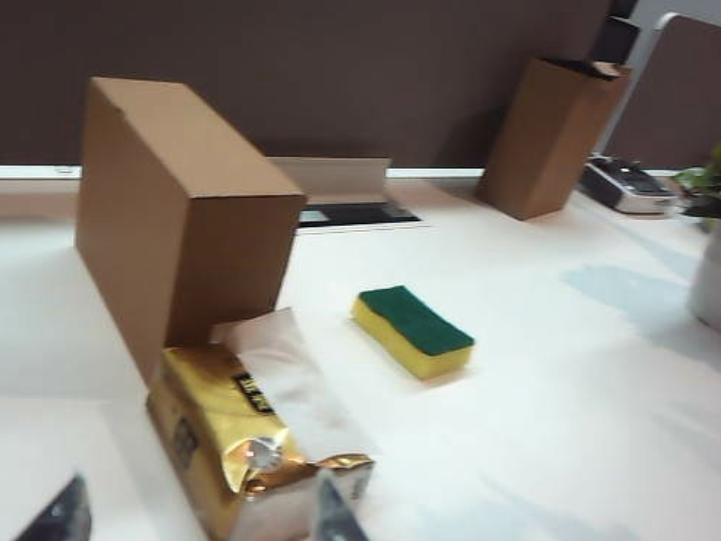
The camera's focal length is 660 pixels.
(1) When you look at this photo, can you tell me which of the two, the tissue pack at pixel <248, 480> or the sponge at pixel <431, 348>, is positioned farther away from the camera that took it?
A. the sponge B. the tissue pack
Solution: A
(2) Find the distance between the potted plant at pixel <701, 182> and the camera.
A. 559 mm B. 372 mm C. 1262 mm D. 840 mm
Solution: D
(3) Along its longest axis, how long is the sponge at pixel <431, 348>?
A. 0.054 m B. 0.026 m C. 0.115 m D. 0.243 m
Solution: C
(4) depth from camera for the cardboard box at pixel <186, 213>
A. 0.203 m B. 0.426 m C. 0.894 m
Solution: B
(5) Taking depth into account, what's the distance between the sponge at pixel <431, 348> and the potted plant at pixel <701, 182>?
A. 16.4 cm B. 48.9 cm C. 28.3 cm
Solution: B
